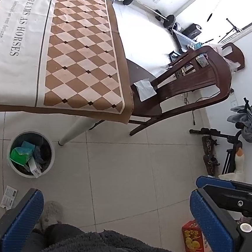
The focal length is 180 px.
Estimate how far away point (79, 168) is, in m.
1.154
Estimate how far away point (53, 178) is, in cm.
104.4
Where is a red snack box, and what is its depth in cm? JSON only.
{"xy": [196, 236], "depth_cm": 131.0}
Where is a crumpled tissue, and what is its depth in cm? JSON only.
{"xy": [145, 89], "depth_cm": 110.5}
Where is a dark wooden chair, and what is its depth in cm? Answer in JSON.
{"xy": [189, 82], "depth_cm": 101.0}
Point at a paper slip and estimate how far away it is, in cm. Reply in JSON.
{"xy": [8, 196], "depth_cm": 86.9}
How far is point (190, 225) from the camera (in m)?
1.403
